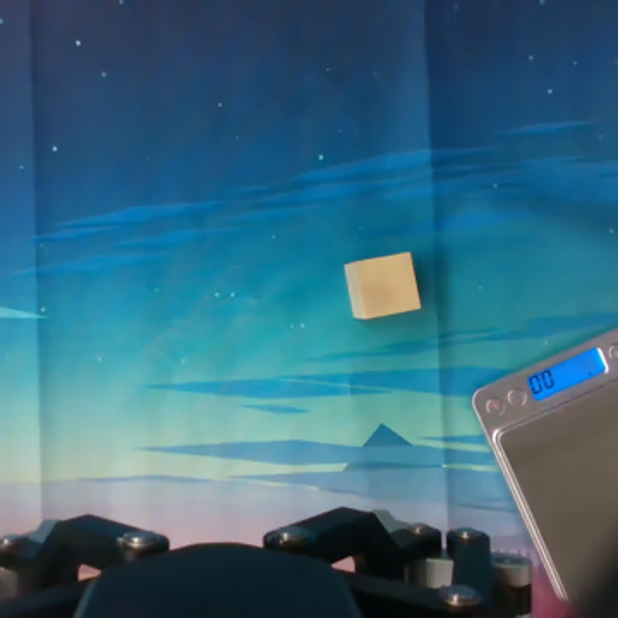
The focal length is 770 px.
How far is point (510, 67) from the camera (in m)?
0.425
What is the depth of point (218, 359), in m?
0.423
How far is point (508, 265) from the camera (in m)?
0.425
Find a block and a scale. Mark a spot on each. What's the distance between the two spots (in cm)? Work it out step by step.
Block: pixel (383, 290), depth ≈ 40.0 cm
Scale: pixel (586, 418), depth ≈ 41.6 cm
Offset in the image plane ≈ 13.0 cm
Depth offset = 41.6 - 40.0 = 1.6 cm
Distance = sqrt(offset in the image plane^2 + depth offset^2) = sqrt(13.0^2 + 1.6^2) = 13.1 cm
